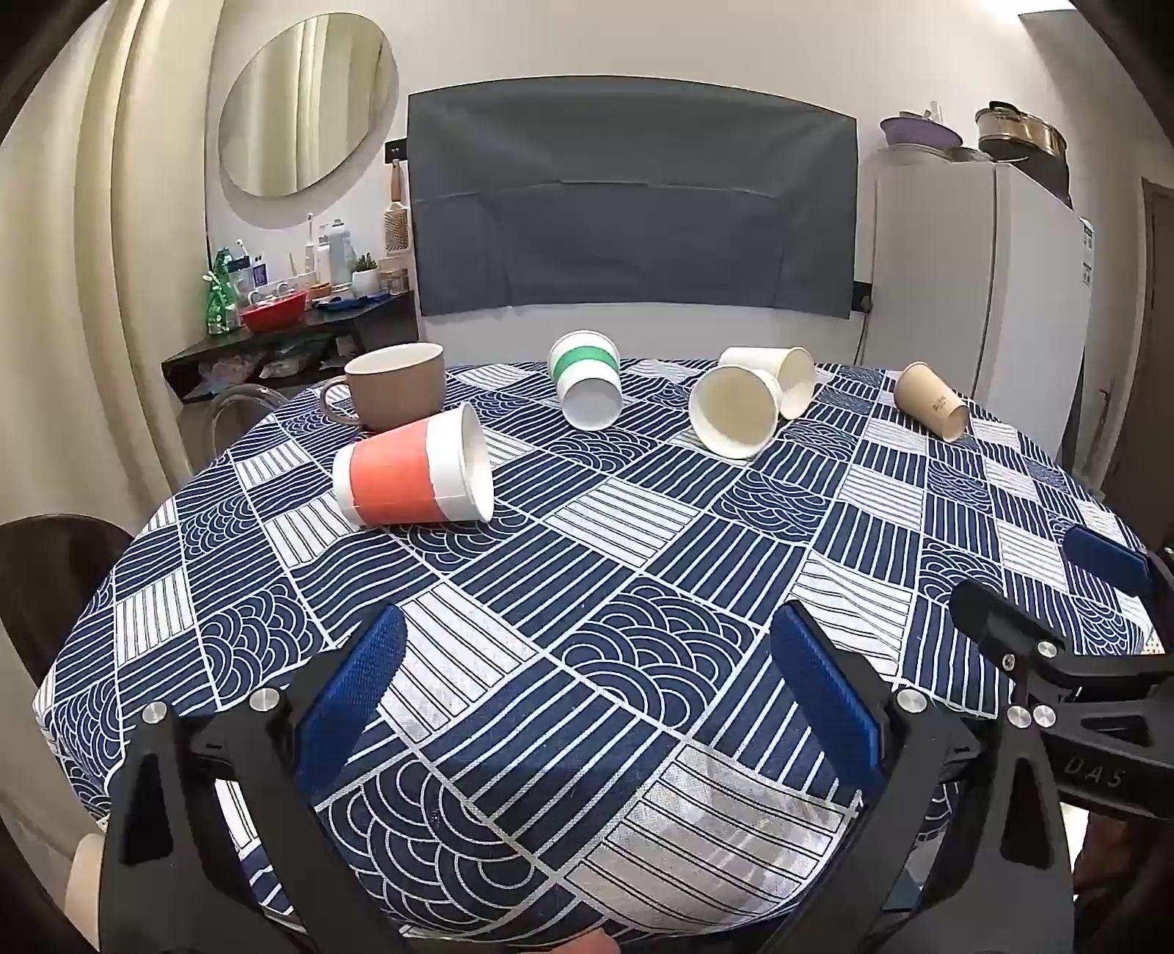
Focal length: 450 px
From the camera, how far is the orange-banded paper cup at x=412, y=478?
0.243 metres
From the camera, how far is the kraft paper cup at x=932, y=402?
0.391 metres
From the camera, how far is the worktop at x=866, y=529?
0.265 metres
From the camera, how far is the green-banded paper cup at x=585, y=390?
0.380 metres
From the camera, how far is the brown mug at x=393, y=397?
0.378 metres
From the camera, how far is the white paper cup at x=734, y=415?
0.352 metres
